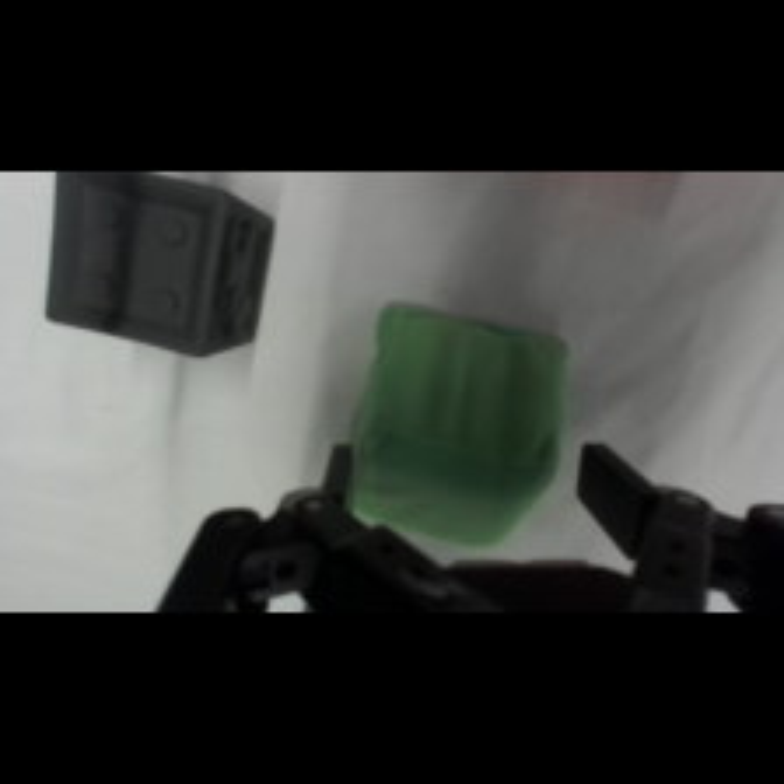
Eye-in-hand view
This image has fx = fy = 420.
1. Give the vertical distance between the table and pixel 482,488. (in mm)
45 mm.
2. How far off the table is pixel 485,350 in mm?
26 mm.
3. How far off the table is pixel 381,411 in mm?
37 mm.
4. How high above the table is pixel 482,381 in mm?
33 mm.
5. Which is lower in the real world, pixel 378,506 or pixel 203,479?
Pixel 203,479.
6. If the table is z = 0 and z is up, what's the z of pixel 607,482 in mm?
67 mm.
